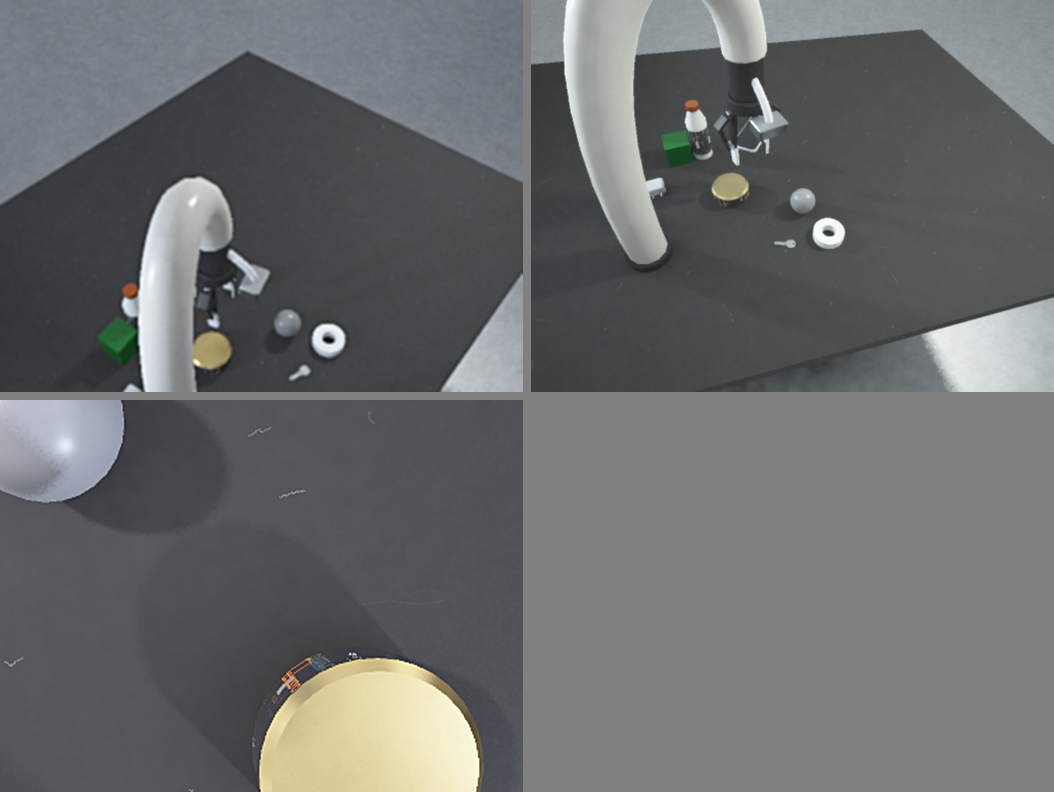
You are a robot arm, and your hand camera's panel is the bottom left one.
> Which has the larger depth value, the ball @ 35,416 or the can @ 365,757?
the can
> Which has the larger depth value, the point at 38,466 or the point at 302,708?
the point at 302,708
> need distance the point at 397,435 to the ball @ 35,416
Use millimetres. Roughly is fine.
approx. 141 millimetres
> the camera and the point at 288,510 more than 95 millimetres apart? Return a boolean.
true
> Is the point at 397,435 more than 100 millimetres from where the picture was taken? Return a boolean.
true
